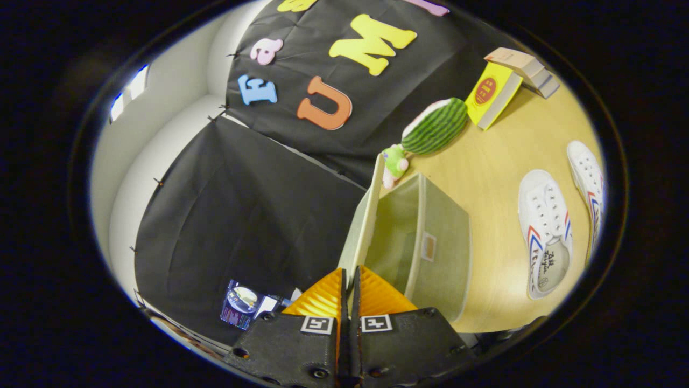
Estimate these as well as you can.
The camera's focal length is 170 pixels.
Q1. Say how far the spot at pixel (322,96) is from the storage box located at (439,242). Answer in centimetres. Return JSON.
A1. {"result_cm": 83.9}

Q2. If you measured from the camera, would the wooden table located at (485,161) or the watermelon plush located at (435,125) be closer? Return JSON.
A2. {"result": "wooden table"}

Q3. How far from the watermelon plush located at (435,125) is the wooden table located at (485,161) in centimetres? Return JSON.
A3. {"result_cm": 20.5}

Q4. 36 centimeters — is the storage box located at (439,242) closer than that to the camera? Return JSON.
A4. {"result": true}

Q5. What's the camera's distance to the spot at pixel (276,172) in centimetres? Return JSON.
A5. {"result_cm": 100.4}

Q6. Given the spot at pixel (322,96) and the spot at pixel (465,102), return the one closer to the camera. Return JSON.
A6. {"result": "spot at pixel (465,102)"}

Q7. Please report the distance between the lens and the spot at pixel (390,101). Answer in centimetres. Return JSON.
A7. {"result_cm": 64.6}

